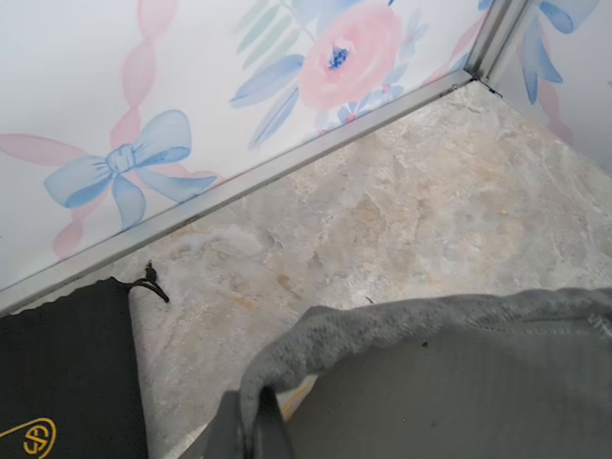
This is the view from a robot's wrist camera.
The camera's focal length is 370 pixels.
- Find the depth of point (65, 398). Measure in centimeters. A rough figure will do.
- About 29 centimeters.
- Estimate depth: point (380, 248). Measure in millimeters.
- About 391 millimeters.
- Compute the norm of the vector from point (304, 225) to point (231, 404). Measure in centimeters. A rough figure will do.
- About 31 centimeters.
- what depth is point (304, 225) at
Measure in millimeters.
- About 396 millimeters.
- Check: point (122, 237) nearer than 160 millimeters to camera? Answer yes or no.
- No.
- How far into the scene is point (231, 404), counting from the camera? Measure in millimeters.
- About 88 millimeters.
